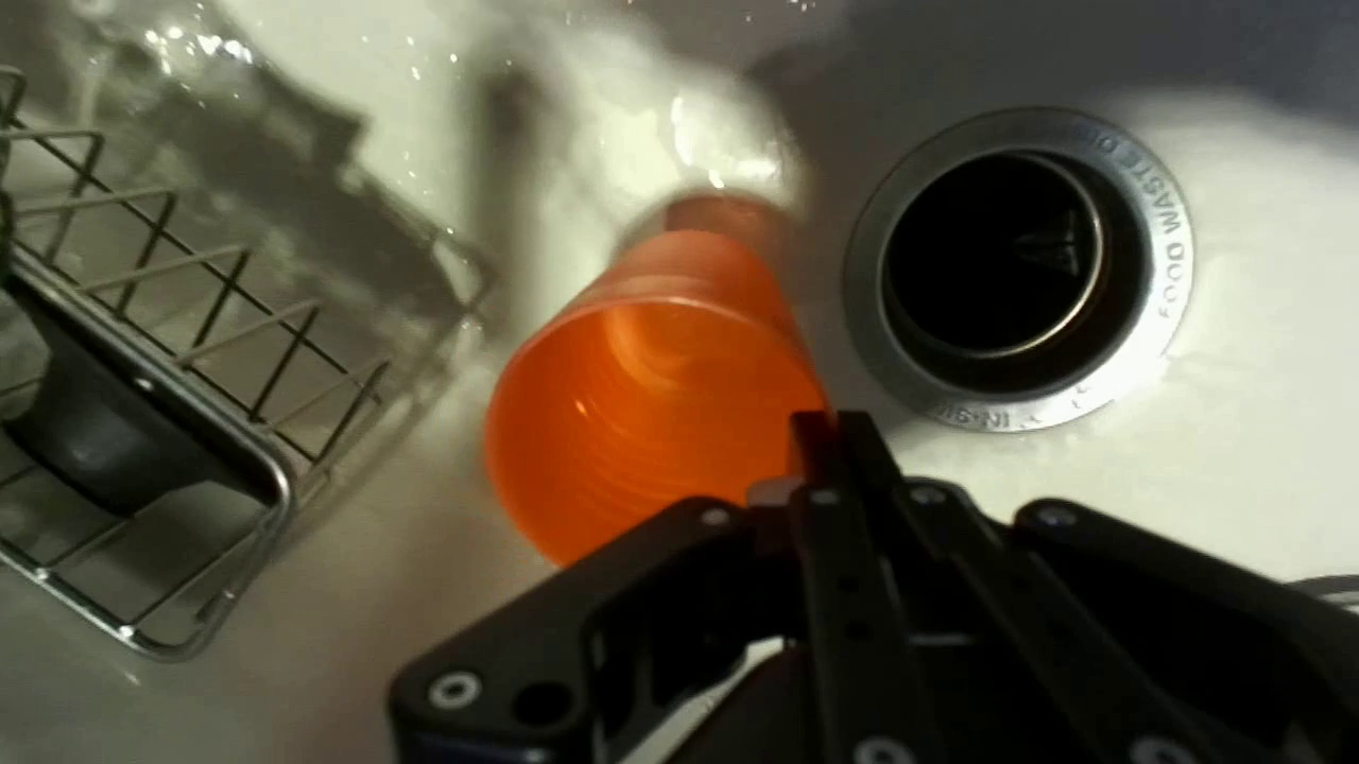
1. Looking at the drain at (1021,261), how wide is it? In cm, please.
11.3 centimetres.
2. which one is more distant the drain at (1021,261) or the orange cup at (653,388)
The drain.
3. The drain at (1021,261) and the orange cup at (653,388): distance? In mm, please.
144 millimetres.
